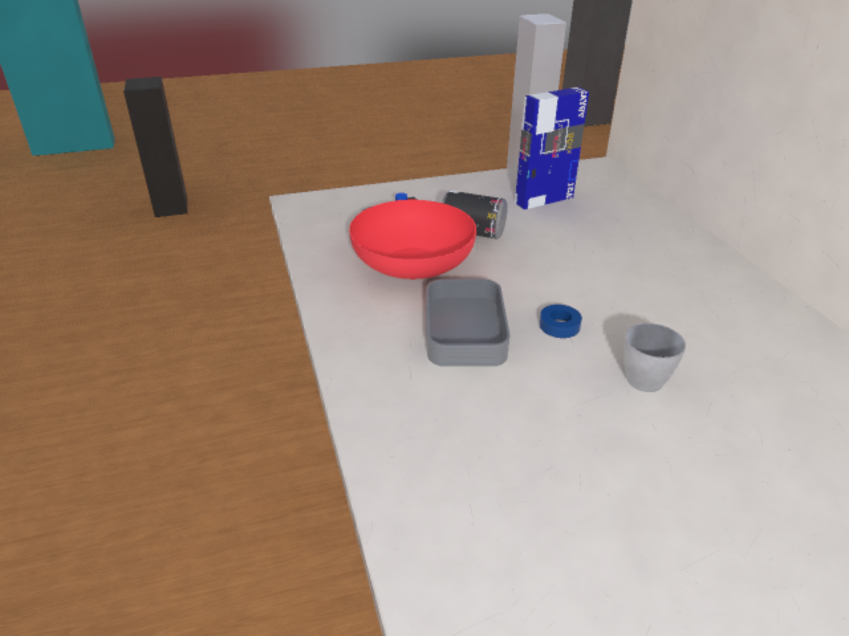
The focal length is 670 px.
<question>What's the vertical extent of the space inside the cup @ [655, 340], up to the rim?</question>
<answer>6 cm</answer>
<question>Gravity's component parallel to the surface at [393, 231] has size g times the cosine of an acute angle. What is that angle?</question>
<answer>50°</answer>
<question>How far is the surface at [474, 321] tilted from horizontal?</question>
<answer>0°</answer>
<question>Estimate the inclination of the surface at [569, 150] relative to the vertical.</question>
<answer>0°</answer>
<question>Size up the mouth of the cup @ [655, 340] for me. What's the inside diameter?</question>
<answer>7 cm</answer>
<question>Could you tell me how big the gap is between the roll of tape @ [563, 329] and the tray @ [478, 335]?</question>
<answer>6 cm</answer>
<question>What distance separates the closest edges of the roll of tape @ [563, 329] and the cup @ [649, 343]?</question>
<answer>9 cm</answer>
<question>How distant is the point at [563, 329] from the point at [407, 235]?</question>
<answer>36 cm</answer>
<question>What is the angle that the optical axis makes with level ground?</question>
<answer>36°</answer>
